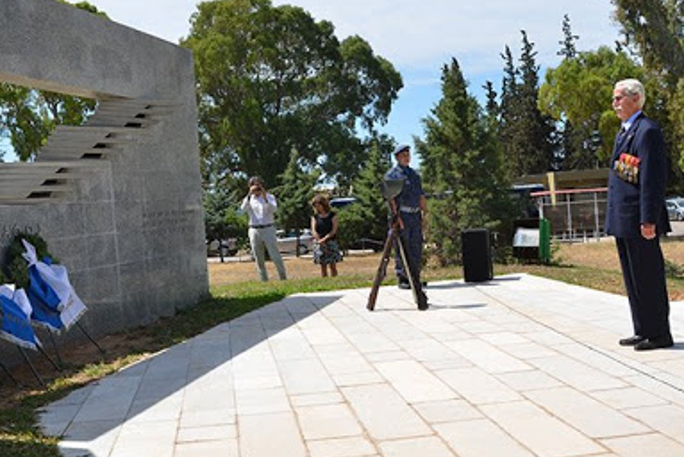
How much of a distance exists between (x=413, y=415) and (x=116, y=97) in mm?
6405

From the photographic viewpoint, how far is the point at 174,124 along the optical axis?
11.4m

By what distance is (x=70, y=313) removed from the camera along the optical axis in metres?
7.79

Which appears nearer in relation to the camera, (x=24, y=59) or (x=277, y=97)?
(x=24, y=59)

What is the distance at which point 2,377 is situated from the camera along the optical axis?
24.3 feet

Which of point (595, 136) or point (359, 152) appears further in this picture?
point (595, 136)

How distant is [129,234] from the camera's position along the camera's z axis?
10038mm

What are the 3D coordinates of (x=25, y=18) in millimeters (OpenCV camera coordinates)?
(-3104, -2060, 8514)

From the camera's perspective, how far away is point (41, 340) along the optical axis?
8.45 m

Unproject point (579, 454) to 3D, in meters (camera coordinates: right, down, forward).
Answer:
(1.12, 1.07, 4.37)

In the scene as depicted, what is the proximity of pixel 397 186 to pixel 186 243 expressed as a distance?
125 inches

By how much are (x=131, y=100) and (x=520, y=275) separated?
19.0 ft

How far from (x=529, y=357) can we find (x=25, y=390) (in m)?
3.86

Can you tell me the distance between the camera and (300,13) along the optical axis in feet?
131

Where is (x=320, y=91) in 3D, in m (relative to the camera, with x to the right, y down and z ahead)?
(-1.01, -6.39, 41.48)

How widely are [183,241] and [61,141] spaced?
246cm

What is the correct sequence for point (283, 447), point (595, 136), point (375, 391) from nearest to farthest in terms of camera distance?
point (283, 447)
point (375, 391)
point (595, 136)

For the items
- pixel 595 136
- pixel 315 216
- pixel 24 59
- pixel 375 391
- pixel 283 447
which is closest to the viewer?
pixel 283 447

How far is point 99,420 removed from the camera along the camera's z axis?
18.6 ft

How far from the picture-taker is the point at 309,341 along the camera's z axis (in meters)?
8.10

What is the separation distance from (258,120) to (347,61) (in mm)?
6432

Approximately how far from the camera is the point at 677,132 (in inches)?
1168
